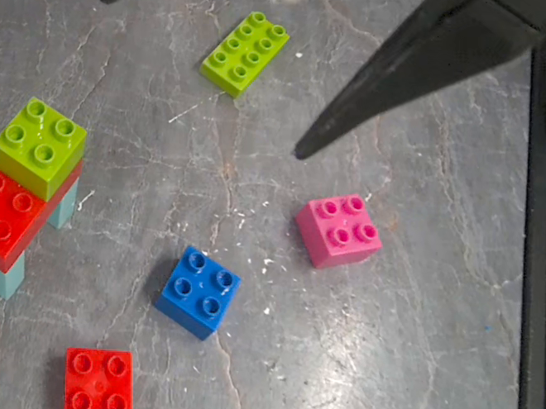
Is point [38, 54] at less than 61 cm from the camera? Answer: yep
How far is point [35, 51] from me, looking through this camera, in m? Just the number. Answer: 0.340
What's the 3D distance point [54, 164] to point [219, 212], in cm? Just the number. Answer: 12.9
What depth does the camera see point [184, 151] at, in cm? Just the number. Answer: 35.0
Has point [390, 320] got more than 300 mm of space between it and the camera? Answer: yep
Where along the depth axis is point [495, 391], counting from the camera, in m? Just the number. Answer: 0.359
